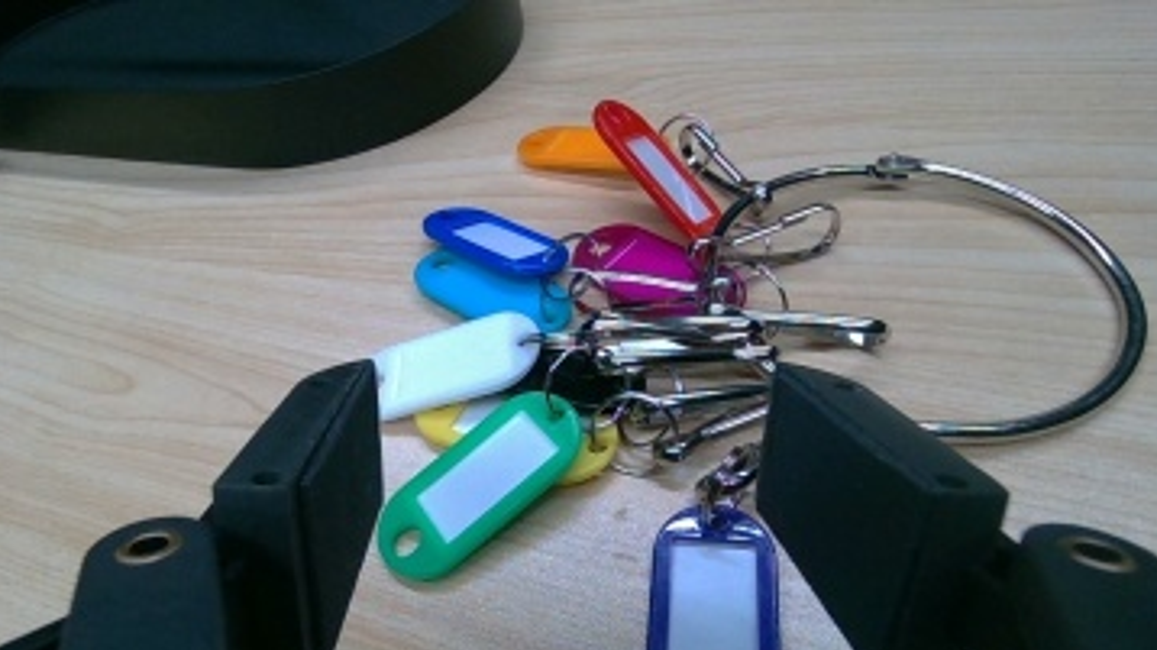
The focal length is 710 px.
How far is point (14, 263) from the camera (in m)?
0.232
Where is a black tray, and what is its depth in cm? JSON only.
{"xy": [253, 66], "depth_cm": 29.3}
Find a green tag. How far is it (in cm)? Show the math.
Position in the image: (505, 460)
Endpoints: (388, 560), (573, 409)
Size in pixels = sqrt((573 - 388)**2 + (560 - 409)**2) = 239 px
Real size ~ 4.7 cm
Depth = focal length * real size / size in pixels = 710 * 4.7 / 239 = 14.0 cm
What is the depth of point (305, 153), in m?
0.235
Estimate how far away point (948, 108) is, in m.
0.200
